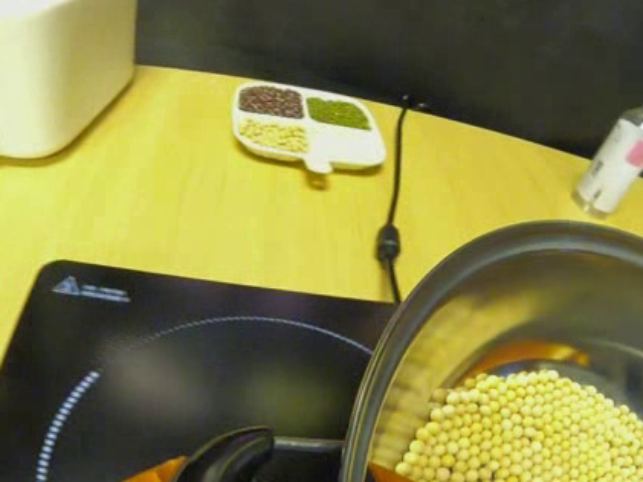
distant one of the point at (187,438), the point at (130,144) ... point at (130,144)
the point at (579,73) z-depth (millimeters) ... 576
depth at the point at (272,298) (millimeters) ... 260
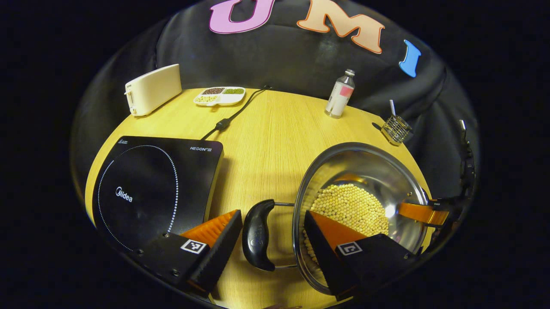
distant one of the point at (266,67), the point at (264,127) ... point at (266,67)
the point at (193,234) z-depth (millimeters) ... 80
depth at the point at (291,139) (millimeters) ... 290
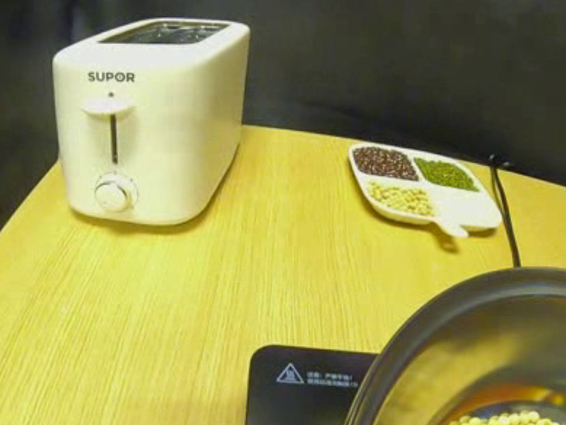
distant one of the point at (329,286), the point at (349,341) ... point at (329,286)
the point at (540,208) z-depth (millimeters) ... 526
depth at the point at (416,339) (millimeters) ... 141
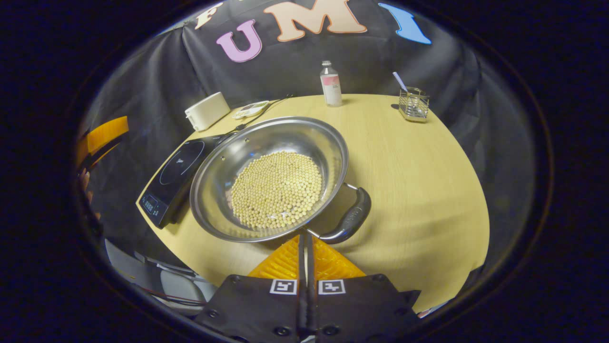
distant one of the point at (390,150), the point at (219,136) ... point at (219,136)
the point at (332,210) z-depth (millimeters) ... 229
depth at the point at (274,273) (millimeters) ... 85
